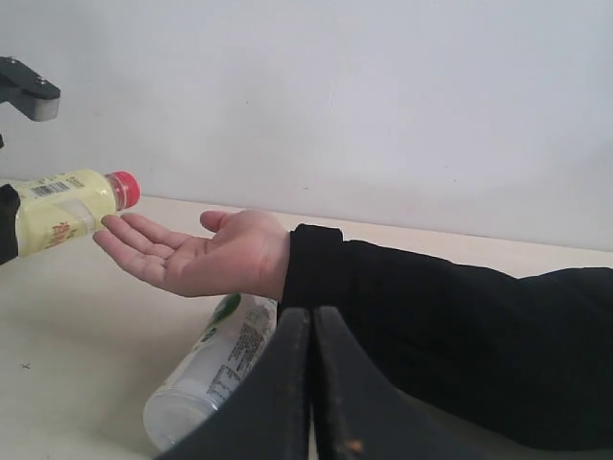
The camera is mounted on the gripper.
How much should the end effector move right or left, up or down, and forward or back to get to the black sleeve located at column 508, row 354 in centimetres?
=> 12.2 cm right; 10.7 cm down; 13.6 cm forward.
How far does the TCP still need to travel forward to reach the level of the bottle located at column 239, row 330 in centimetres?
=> 21.2 cm.
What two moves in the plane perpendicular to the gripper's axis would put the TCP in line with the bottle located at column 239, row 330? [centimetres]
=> 5.0 cm left; 14.2 cm down.
